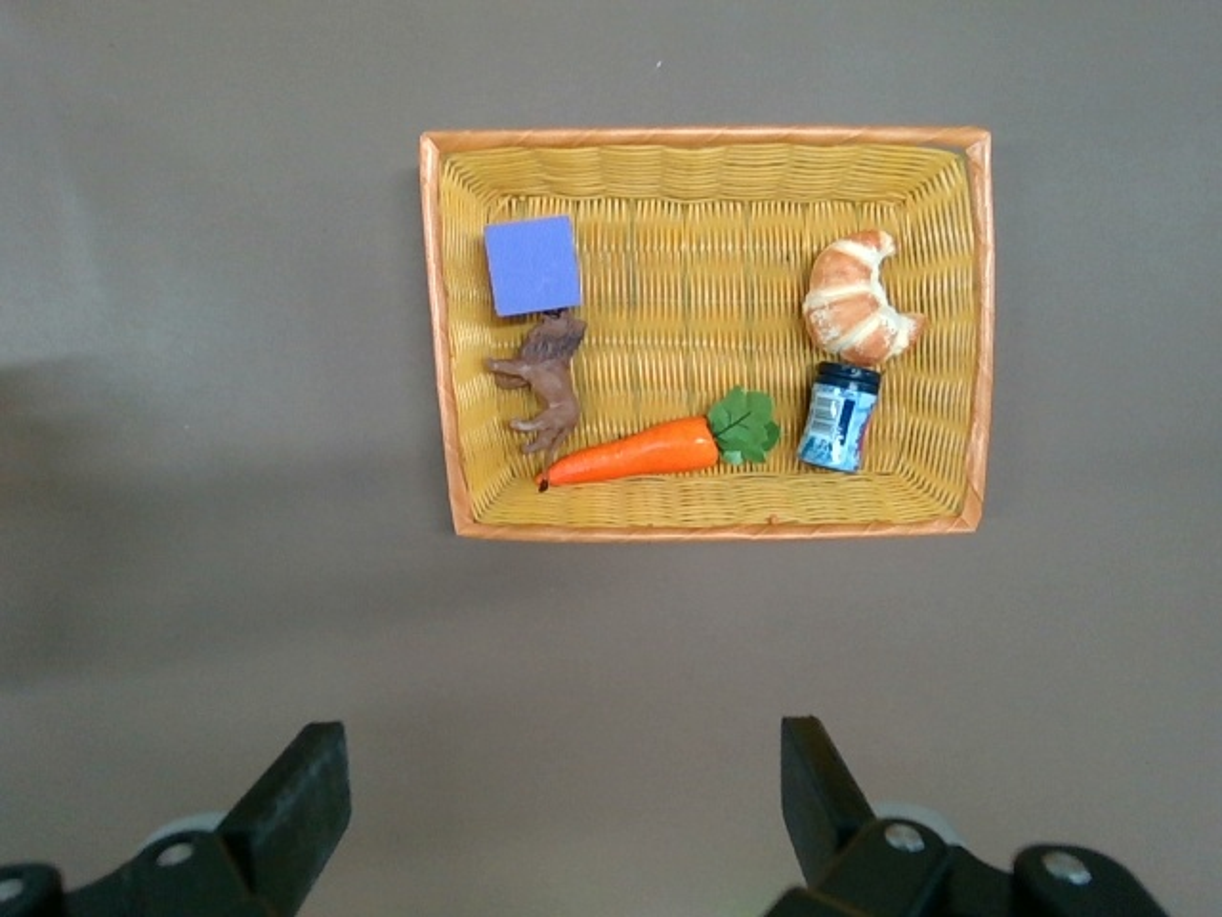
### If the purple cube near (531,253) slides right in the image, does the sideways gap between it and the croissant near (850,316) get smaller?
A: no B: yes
B

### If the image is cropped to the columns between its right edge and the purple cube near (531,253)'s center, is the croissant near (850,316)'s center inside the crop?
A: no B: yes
B

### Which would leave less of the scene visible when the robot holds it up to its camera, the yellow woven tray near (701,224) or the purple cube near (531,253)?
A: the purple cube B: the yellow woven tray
B

